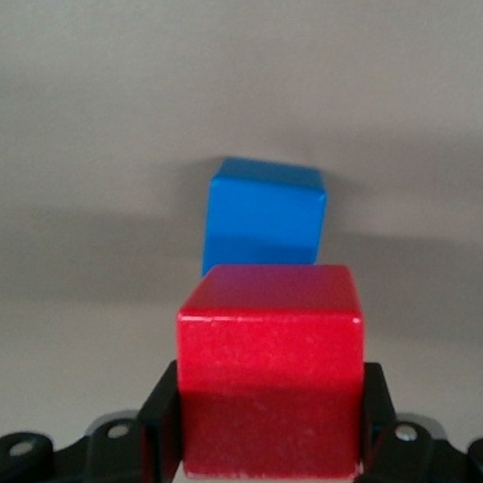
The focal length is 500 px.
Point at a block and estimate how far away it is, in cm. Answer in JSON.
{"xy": [270, 335], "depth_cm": 13.4}
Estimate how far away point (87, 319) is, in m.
0.274
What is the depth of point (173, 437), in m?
0.134
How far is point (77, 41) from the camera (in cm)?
23.1
